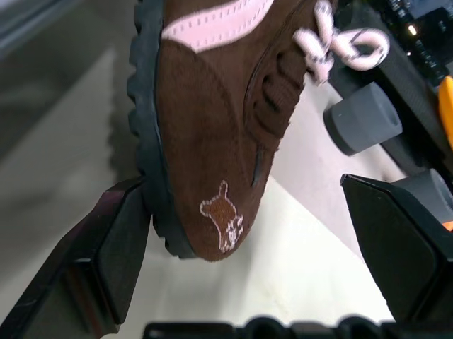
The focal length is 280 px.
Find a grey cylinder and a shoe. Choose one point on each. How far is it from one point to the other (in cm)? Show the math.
Grey cylinder: at (364, 120), depth: about 28.2 cm
Shoe: at (216, 86), depth: about 9.1 cm
Offset in the image plane: about 14.4 cm
Depth offset = 28.2 - 9.1 = 19.1 cm
Straight-line distance = sqrt(offset in the image plane^2 + depth offset^2) = sqrt(14.4^2 + 19.1^2) = 23.9 cm
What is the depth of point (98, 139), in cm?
12.1
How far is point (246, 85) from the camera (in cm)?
10.4
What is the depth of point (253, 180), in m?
0.111
